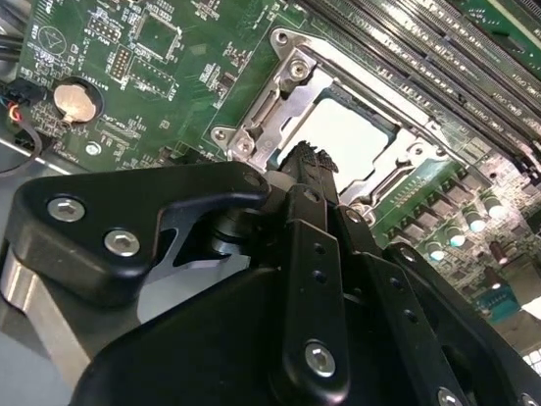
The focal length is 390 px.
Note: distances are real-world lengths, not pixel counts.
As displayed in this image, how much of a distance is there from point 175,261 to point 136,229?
28 millimetres

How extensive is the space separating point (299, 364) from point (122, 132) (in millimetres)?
170

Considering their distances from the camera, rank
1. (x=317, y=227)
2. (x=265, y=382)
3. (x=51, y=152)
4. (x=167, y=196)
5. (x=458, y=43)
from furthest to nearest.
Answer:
(x=51, y=152) → (x=458, y=43) → (x=317, y=227) → (x=167, y=196) → (x=265, y=382)

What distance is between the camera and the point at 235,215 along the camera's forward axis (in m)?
0.106

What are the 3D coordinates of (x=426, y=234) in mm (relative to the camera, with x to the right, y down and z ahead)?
(90, 18, 221)

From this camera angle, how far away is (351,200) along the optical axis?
0.665 feet

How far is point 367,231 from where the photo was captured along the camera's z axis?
120 mm

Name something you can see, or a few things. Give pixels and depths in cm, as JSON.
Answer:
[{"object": "chip", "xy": [355, 128], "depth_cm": 17.6}]

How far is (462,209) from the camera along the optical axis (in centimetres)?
20.8

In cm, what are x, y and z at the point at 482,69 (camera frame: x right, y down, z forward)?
(9.0, -5.6, 15.9)

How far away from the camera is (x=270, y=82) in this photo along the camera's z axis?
0.558 feet

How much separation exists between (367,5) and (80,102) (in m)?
0.135

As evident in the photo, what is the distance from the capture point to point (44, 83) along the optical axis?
0.609 feet

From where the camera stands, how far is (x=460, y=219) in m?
0.212

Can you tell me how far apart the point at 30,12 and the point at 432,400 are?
0.201m

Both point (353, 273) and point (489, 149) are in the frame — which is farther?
point (489, 149)

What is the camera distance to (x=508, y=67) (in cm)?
15.9

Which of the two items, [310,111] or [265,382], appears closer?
[265,382]
